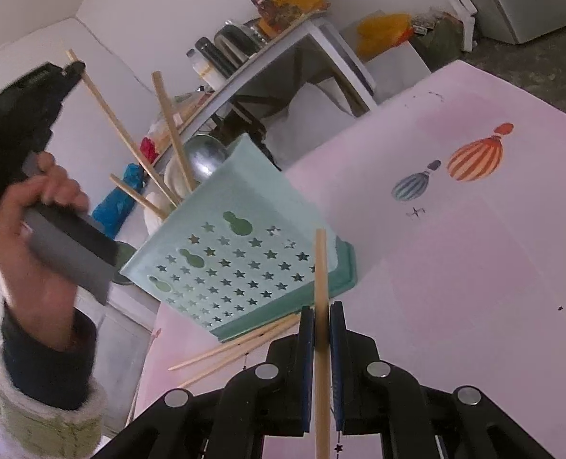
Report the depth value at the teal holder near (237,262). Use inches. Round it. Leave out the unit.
9

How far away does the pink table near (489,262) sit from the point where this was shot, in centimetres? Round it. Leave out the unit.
16

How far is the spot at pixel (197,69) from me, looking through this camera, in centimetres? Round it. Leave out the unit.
109

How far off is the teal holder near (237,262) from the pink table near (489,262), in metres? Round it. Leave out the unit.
0.19

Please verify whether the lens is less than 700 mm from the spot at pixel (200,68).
No

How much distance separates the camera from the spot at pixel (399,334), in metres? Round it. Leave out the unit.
0.18

